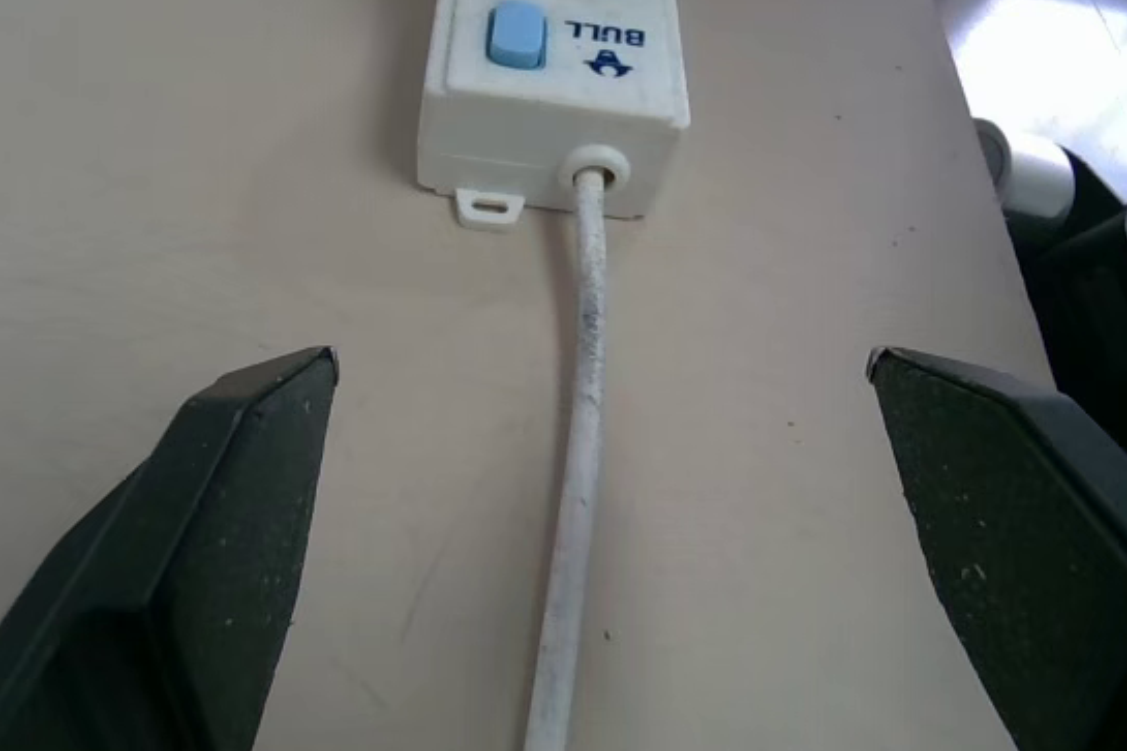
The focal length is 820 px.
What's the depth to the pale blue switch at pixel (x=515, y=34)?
16.9 cm
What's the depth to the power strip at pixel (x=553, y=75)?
17.0 cm
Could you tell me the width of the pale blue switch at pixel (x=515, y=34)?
1.2 cm
